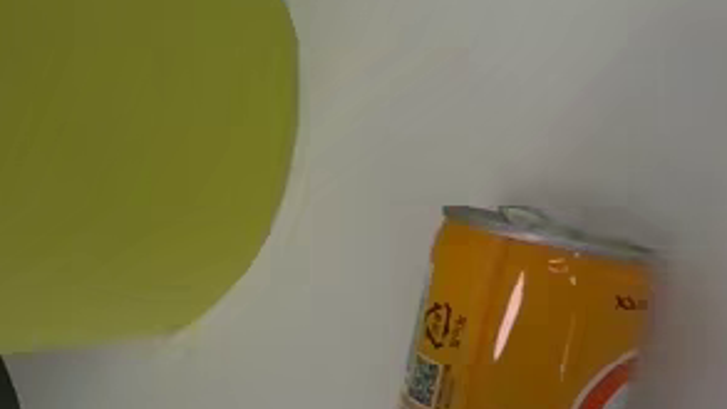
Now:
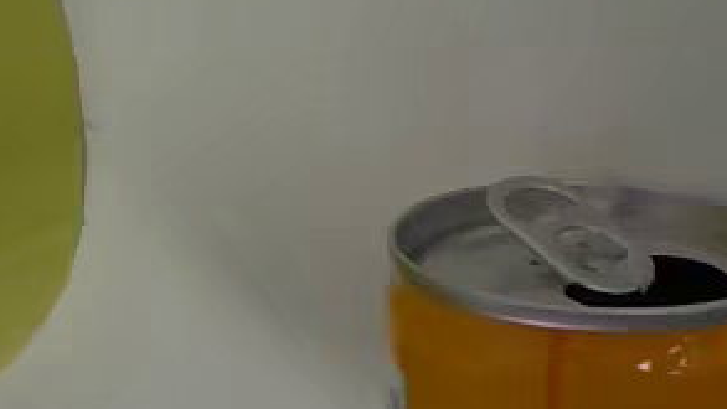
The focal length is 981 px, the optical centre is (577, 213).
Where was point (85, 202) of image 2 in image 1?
[276, 219]
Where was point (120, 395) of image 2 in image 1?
[258, 349]
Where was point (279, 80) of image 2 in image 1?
[412, 156]
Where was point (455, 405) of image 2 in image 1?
[454, 275]
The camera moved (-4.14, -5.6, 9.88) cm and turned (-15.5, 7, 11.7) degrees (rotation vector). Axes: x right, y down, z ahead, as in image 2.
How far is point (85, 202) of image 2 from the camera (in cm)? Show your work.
In image 1: (276, 219)
Lens distortion: small
Corrected for the turn = (276, 219) rotated by (15.5, -7, -11.7) degrees = (109, 23)
Disparity in y = 23 − 202 = -179 px
Pixels from centre = 23 − 213 = -190 px
Depth = (focal length × move down − pixels from centre × move ahead) ÷ disparity = (981 × (-5.6) − (-190) × 9.88) ÷ (-179) = (-5493.6 − (-1877.2)) ÷ (-179) = -3616.4 ÷ (-179) = 20.2 cm
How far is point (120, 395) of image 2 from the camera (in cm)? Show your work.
In image 1: (258, 349)
Lens distortion: small
Corrected for the turn = (258, 349) rotated by (15.5, -7, -11.7) degrees = (132, 161)
Disparity in y = 161 − 395 = -234 px
Pixels from centre = 161 − 213 = -52 px
Depth = (focal length × move down − pixels from centre × move ahead) ÷ disparity = (981 × (-5.6) − (-52) × 9.88) ÷ (-234) = (-5493.6 − (-513.76)) ÷ (-234) = -4979.84 ÷ (-234) = 21.3 cm
